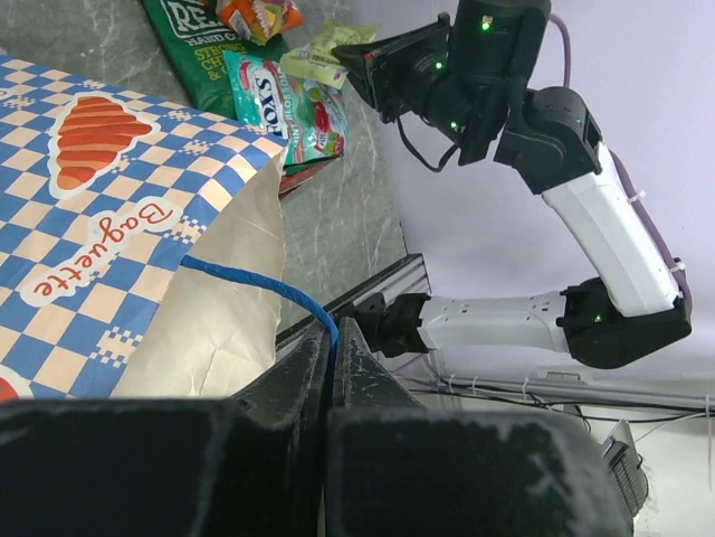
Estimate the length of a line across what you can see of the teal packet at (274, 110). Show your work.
Real size ≈ 16.3 cm
Endpoints: (233, 91), (345, 143)
Size in pixels = √((345 - 233)² + (143 - 91)²) = 123 px
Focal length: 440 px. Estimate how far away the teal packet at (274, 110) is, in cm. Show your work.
Distance = focal length × real size / size in pixels = 440 × 16.3 / 123 = 58.3 cm
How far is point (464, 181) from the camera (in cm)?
85.1
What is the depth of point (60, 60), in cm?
40.8
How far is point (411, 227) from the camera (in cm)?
95.1
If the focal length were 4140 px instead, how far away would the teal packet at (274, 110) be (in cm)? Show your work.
Distance = focal length × real size / size in pixels = 4140 × 16.3 / 123 = 548.6 cm
